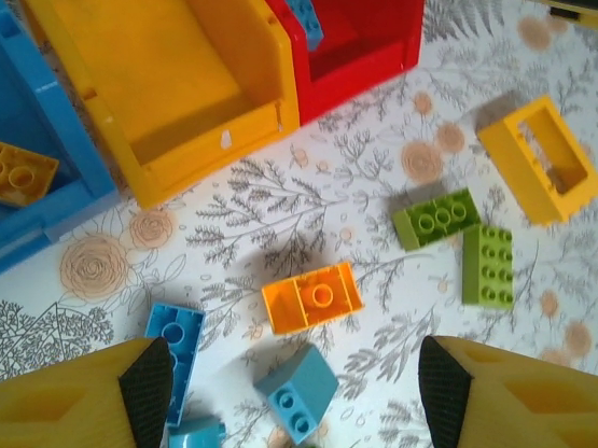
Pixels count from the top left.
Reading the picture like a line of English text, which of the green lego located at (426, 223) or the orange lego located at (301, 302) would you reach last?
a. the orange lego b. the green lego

b. the green lego

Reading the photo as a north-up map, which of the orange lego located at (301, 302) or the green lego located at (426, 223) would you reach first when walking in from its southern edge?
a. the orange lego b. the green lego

a. the orange lego

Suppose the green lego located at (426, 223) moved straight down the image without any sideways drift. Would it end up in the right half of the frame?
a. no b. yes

b. yes

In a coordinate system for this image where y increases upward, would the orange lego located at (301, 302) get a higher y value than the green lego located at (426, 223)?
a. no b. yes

a. no

